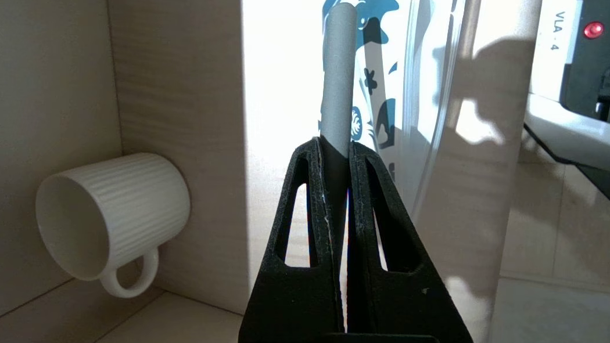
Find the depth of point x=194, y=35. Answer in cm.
31.9 cm.
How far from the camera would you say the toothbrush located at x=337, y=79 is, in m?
0.123 m.
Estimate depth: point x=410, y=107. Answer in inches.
10.0 in.
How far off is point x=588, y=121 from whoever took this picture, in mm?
632 mm.
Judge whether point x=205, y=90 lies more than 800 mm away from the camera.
No.
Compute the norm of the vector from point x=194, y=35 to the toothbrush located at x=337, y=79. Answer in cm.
23.8 cm.
